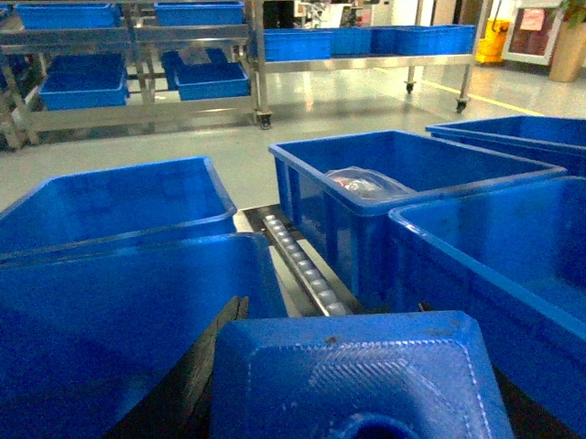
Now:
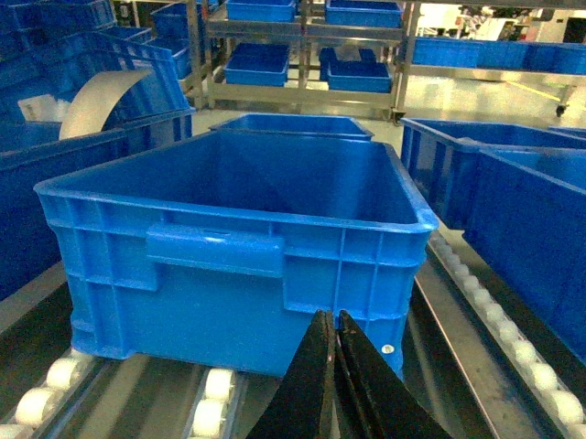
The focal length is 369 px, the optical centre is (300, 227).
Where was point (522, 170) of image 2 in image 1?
[469, 266]
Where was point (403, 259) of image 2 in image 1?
out of view
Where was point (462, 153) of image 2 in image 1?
[364, 217]
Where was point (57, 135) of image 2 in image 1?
out of view
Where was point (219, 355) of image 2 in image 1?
out of view
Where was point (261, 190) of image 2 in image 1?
[73, 342]
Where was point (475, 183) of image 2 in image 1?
[390, 256]
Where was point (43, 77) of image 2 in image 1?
out of view
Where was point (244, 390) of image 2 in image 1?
out of view
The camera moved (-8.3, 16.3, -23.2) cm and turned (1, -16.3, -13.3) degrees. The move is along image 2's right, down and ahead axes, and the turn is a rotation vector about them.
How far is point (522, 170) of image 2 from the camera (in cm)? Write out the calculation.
Same point in image 1: (469, 266)
Lens distortion: small
With the camera's turn undone = (469, 266) rotated by (-1, 16.3, 13.3) degrees = (601, 340)
Disparity in y = 340 - 170 = 170 px
Pixels from centre = 340 - 227 = 113 px
Depth = (focal length · move down - pixels from centre · move ahead) / disparity = (369 · 16.3 - 113 · (-23.2)) / 170 = (6014.7 - (-2621.6)) / 170 = 8636.3 / 170 = 50.8 cm
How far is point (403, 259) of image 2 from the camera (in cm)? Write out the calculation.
Same point in image 1: out of view, so can't triangulate
Depth by eye ≈ 27.9 cm
